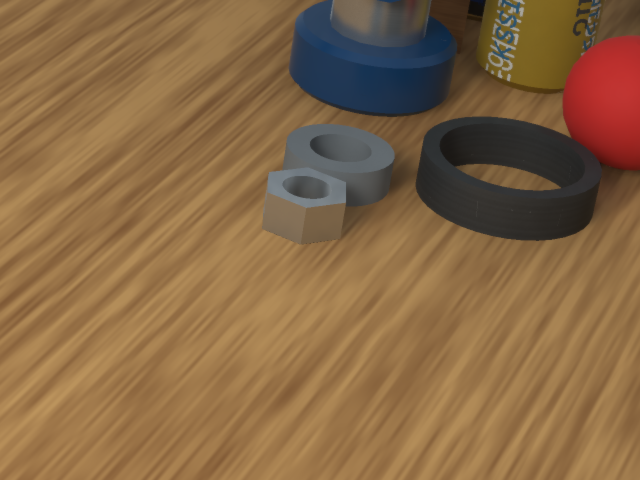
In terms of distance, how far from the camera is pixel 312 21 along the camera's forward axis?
123.8 centimetres

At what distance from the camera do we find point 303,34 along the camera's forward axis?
122.7cm

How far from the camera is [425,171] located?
3.718ft

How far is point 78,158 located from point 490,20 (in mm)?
280

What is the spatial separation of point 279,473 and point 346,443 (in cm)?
3.9

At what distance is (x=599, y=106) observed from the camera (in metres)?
1.170

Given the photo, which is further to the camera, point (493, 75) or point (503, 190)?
point (493, 75)

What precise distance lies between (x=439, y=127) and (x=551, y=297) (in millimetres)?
138

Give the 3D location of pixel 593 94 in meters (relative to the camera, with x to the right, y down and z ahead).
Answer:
(0.144, -0.077, 1.172)

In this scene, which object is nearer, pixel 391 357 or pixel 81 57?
pixel 391 357

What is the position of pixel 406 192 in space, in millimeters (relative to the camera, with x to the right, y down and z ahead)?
(44, -24, 1145)

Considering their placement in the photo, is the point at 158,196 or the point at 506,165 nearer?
the point at 158,196

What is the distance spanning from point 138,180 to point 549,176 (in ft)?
0.731

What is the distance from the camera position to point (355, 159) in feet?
3.783

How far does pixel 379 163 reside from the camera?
112.6 cm

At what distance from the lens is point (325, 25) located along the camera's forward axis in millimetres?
1235

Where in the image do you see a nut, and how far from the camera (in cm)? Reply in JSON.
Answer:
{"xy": [304, 205], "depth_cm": 107.0}

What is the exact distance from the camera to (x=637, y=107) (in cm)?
116.3
